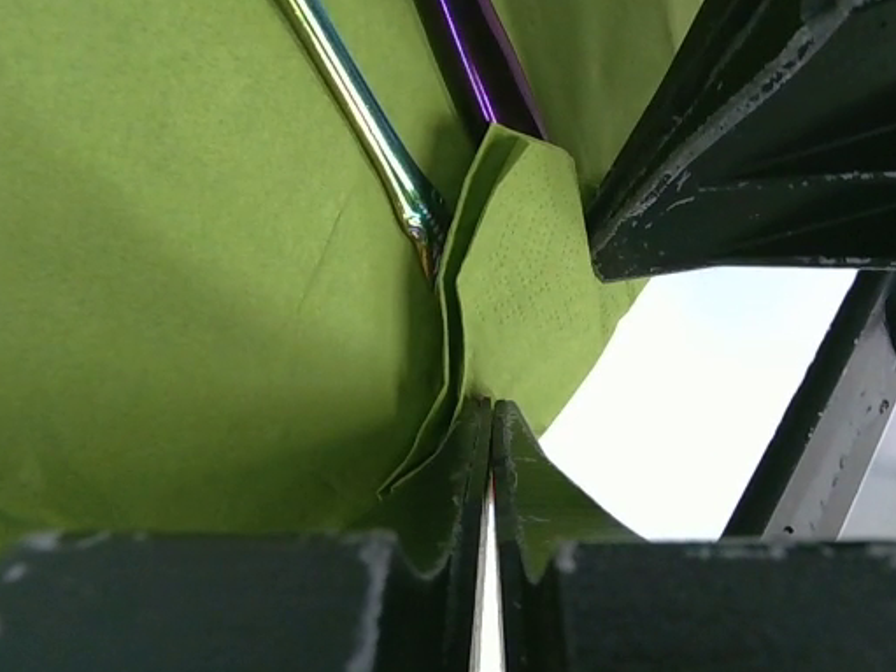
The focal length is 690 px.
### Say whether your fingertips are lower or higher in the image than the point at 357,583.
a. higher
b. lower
a

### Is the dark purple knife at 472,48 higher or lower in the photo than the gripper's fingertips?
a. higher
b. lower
a

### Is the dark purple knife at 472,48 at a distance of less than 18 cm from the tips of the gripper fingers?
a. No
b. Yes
b

